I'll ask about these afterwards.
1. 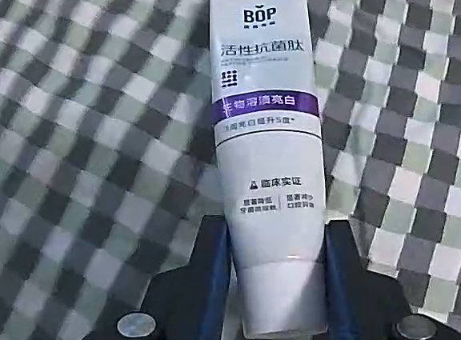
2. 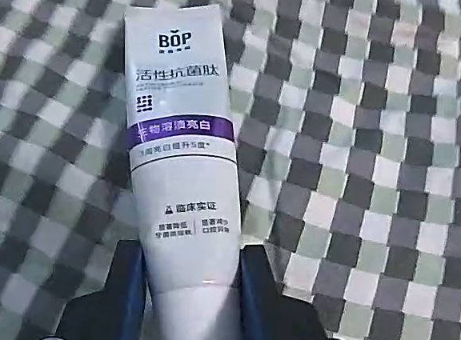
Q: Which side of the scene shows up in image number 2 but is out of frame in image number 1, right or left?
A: right
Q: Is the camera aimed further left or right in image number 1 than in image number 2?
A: left
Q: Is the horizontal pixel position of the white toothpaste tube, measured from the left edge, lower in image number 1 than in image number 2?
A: no
